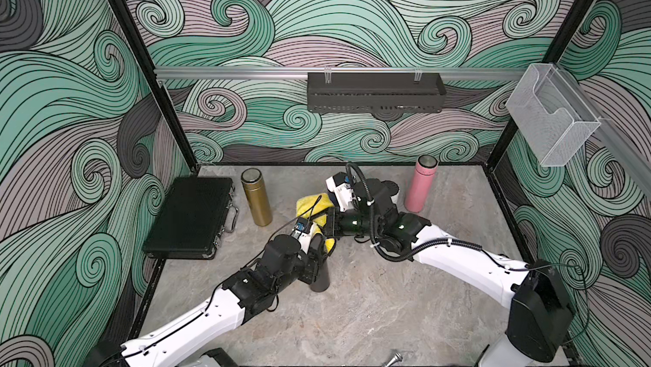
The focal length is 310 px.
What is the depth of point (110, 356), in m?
0.42
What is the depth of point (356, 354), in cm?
80.4
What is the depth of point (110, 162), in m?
0.82
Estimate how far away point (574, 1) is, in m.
0.82
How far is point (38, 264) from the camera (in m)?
0.61
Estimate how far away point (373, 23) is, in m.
0.88
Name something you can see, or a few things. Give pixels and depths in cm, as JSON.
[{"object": "gold thermos", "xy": [252, 181], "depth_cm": 89.8}, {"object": "black case", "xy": [192, 220], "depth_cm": 100.2}, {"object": "silver bolt", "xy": [397, 357], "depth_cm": 77.2}]
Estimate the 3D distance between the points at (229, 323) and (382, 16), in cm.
83.8
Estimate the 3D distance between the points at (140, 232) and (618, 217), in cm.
126.9
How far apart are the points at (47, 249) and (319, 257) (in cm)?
55.7
